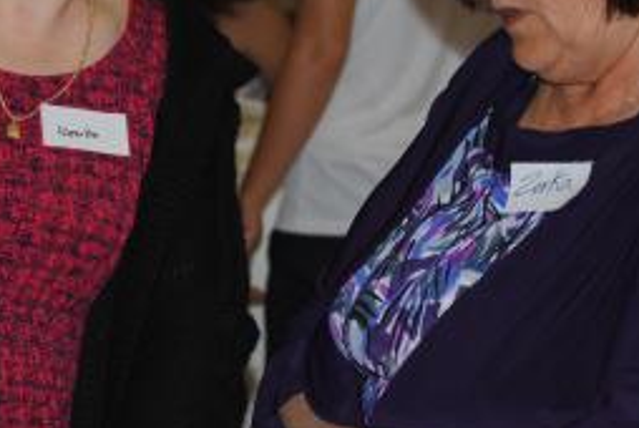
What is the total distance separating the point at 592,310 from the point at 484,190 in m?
0.30

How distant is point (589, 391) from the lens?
3025mm

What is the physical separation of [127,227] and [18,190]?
12 centimetres

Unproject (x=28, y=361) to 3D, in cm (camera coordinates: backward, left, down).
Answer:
(-337, 27, 13)

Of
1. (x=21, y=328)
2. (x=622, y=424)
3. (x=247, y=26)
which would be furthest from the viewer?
(x=247, y=26)

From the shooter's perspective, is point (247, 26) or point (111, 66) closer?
point (111, 66)

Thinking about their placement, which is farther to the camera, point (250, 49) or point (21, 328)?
point (250, 49)

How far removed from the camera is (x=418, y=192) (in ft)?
11.4

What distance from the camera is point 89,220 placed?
11.2ft

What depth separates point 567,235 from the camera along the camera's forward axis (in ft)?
10.0

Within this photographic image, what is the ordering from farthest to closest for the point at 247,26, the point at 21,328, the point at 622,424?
the point at 247,26
the point at 21,328
the point at 622,424

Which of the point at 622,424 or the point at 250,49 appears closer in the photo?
the point at 622,424

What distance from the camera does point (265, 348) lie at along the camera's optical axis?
20.8ft

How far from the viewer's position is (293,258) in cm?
600

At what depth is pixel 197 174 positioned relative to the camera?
351 centimetres

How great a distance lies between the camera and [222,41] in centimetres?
366

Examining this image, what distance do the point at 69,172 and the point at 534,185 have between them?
0.48 m

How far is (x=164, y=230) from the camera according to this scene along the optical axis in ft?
11.3

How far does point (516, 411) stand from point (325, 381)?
15.7 inches

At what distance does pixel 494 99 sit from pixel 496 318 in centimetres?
40

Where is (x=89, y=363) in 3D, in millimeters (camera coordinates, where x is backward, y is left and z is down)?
(-3428, 214, 139)

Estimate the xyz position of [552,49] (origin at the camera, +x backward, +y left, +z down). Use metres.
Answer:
(-3.13, -0.20, -0.14)

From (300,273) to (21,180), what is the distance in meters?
2.63
